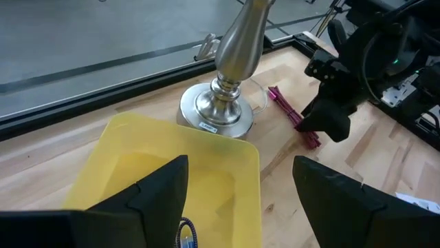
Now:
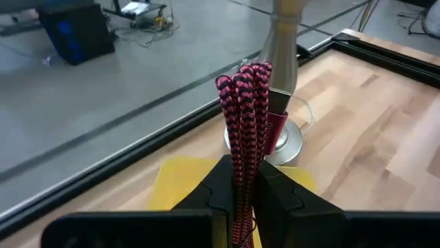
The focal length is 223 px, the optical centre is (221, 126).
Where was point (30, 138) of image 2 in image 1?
out of view
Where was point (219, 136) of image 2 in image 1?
[174, 104]
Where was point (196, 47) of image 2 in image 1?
[159, 15]
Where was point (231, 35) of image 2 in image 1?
[198, 13]
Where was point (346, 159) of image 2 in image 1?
[287, 144]
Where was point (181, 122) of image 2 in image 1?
[136, 83]
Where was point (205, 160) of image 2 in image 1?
[158, 121]
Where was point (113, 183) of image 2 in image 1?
[46, 134]
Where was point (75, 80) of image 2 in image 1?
[0, 16]
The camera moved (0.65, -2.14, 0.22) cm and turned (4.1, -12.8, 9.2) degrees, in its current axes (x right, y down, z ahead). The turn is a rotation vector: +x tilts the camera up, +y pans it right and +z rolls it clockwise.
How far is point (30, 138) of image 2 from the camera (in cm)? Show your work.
Same point in image 1: out of view, so can't triangulate
Depth ≈ 160.5 cm
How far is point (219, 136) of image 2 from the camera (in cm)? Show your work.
Same point in image 1: (174, 104)
Lens distortion: small
Corrected for the turn = (174, 104) rotated by (-4.1, 12.8, -9.2) degrees = (223, 124)
Parallax in y = 124 − 136 = -12 px
Pixels from centre = 124 − 126 = -2 px
Depth = (focal length × move down − pixels from centre × move ahead) ÷ parallax = (223 × (-2.14) − (-2) × 0.22) ÷ (-12) = (-477.22 − (-0.44)) ÷ (-12) = -476.78 ÷ (-12) = 39.7 cm
